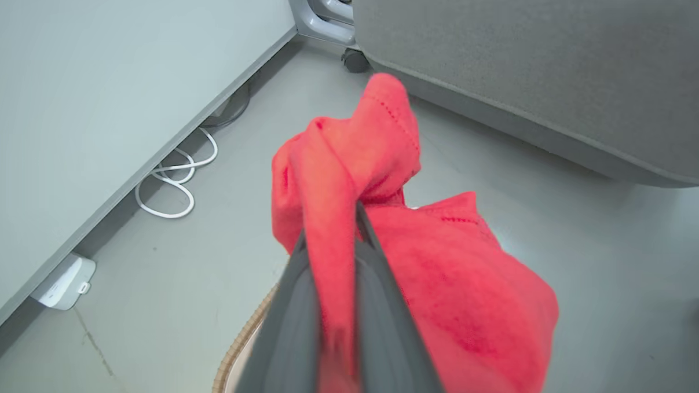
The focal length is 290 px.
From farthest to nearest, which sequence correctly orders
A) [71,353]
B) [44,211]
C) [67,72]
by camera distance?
1. [71,353]
2. [44,211]
3. [67,72]

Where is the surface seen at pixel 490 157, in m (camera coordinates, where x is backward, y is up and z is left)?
(-0.506, 0.070, -0.251)

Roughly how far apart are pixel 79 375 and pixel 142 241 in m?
0.229

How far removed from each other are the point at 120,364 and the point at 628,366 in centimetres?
71.9

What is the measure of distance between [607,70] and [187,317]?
0.644 meters

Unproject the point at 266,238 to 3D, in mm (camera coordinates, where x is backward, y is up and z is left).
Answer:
(-494, -72, 144)

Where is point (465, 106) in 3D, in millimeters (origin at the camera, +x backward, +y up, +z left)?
(-461, 147, -189)

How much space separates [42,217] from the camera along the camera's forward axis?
15.97 inches

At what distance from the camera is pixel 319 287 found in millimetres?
69

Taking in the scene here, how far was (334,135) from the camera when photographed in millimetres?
90

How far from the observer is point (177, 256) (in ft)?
1.646

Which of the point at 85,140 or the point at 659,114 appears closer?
the point at 659,114

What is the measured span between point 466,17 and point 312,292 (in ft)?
1.277

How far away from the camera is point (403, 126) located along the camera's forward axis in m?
0.098

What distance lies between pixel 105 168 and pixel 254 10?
1.297ft

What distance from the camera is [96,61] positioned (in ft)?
1.212

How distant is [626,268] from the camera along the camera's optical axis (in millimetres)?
399

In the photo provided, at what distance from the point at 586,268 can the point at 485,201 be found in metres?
0.165

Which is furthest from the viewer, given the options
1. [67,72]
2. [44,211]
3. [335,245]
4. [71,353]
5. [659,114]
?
[71,353]

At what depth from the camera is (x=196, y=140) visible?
61.5 cm

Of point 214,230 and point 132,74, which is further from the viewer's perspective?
point 214,230

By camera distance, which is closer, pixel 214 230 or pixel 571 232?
pixel 571 232

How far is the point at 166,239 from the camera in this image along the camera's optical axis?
520 mm
